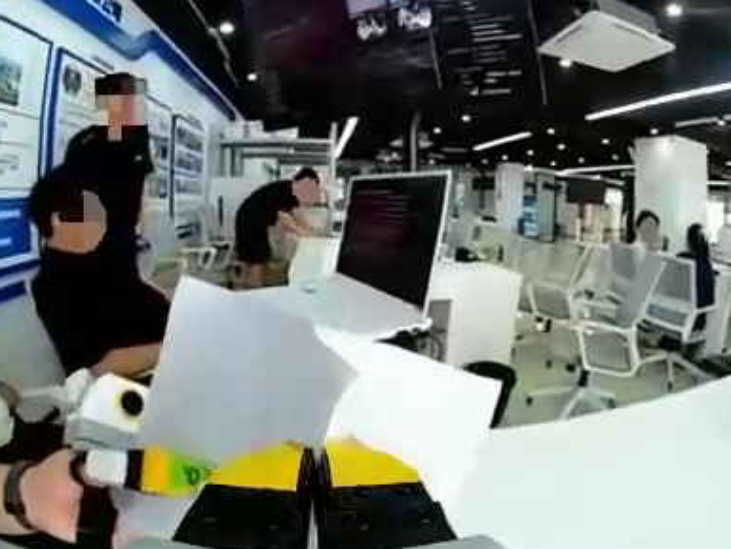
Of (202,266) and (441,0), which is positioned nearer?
(441,0)

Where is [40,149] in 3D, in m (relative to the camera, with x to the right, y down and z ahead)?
(-1.450, -0.569, 1.300)

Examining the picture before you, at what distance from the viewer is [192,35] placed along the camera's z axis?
3.070 m

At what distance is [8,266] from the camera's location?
3.769 feet

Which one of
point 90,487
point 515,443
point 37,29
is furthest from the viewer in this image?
point 37,29

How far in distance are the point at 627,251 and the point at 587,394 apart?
4.824 ft

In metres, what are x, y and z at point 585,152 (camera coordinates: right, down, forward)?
(3.192, -1.670, 4.900)

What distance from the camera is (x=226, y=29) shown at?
301.4cm

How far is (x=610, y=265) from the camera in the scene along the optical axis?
9.787 ft

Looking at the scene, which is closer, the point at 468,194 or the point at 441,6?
the point at 441,6

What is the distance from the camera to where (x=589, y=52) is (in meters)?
2.660

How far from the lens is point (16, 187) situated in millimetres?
1157

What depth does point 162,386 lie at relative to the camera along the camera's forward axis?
231 millimetres

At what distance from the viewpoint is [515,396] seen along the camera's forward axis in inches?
85.79

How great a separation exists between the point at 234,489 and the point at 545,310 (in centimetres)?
295.9

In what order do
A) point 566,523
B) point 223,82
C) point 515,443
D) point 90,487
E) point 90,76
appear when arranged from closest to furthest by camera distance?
point 90,487
point 566,523
point 515,443
point 90,76
point 223,82

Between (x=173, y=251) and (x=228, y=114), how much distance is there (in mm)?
2465

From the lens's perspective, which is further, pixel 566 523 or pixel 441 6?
pixel 441 6

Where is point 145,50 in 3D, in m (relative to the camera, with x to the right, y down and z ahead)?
(-1.557, -1.648, 2.252)

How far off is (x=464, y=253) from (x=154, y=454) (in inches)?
92.94

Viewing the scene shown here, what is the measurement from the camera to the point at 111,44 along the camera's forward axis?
1.781 metres

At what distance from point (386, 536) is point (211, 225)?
4435 mm

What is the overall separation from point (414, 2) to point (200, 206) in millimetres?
3763
